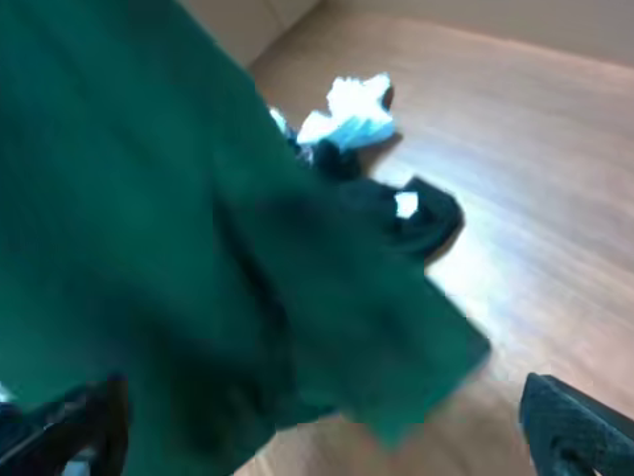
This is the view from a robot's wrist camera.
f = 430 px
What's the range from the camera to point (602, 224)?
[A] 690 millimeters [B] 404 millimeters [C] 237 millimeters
[B] 404 millimeters
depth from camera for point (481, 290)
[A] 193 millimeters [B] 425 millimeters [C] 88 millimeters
[B] 425 millimeters
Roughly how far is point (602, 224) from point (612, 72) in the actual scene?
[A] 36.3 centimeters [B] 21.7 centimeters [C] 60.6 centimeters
[B] 21.7 centimeters
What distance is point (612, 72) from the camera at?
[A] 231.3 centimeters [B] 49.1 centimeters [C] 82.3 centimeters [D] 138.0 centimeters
[B] 49.1 centimeters
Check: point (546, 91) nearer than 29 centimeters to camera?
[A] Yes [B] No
[B] No
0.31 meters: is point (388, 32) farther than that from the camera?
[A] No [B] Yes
[B] Yes
